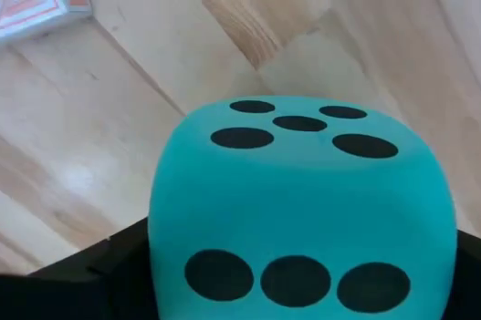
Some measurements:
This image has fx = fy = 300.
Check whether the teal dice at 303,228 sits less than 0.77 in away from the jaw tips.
Nope.

